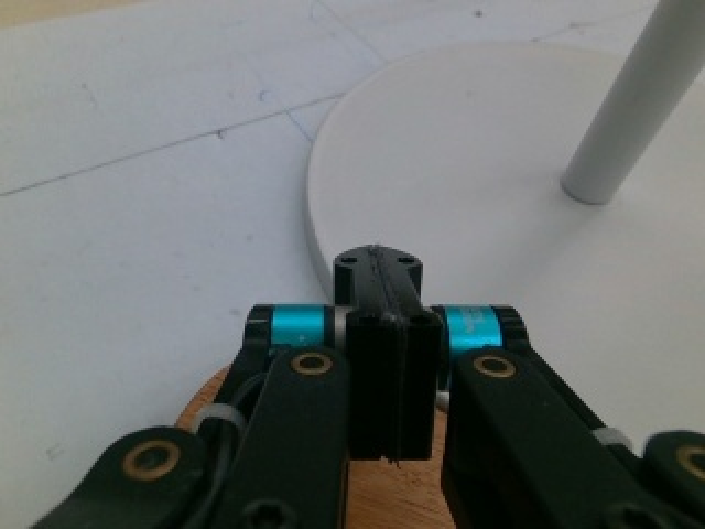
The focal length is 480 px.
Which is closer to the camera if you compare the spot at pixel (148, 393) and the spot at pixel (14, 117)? the spot at pixel (148, 393)
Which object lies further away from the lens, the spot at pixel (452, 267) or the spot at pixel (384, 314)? the spot at pixel (452, 267)
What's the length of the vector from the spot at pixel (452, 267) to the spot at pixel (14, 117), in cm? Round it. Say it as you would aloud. twenty centimetres
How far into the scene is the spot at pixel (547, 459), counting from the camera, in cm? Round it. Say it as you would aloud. five centimetres
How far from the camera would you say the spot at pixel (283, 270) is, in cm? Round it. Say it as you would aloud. sixteen centimetres
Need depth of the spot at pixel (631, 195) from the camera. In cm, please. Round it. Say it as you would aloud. eighteen centimetres
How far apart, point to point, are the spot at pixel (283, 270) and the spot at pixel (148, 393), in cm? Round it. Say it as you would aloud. six centimetres
